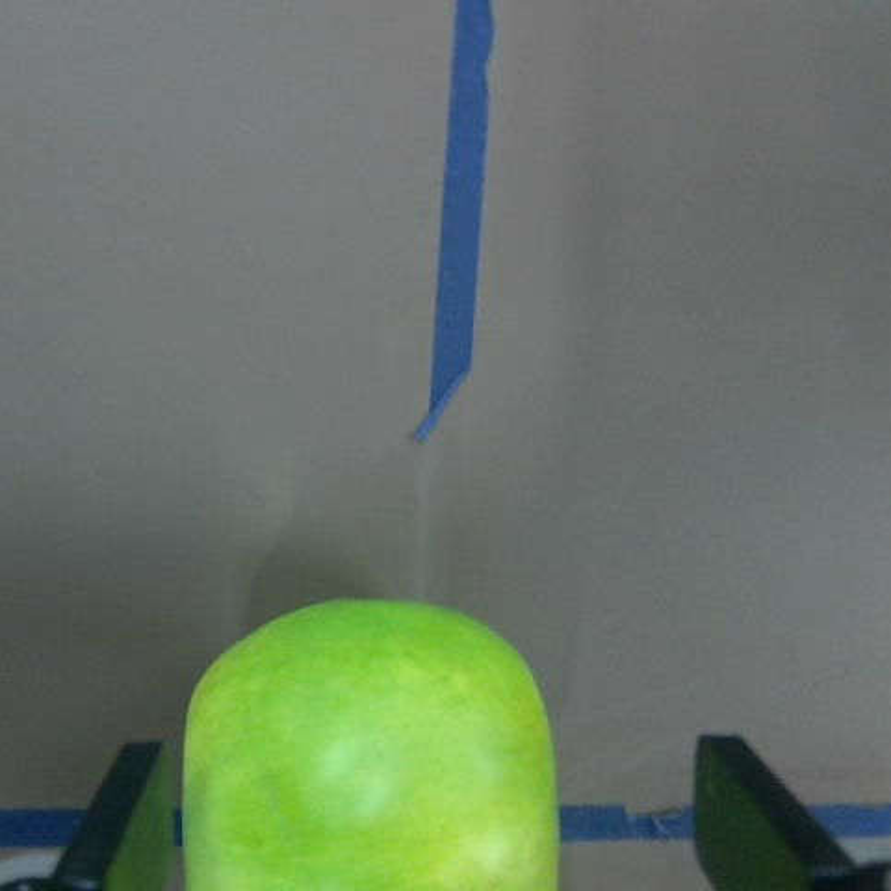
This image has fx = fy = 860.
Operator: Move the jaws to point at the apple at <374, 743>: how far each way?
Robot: 10 millimeters to the left and 6 millimeters up
